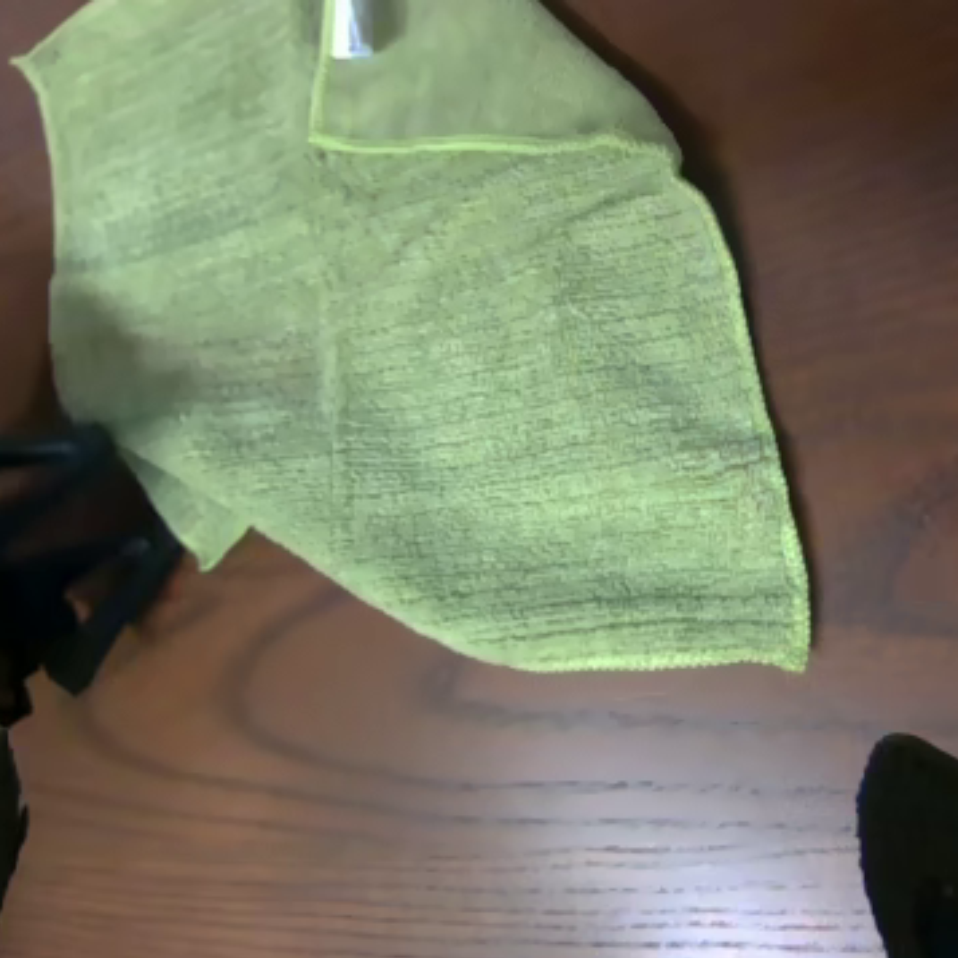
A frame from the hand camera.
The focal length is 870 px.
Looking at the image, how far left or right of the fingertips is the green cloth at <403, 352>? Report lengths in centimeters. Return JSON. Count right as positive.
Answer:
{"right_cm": -1.1}
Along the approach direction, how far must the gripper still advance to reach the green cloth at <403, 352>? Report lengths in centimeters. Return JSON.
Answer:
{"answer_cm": 23.1}
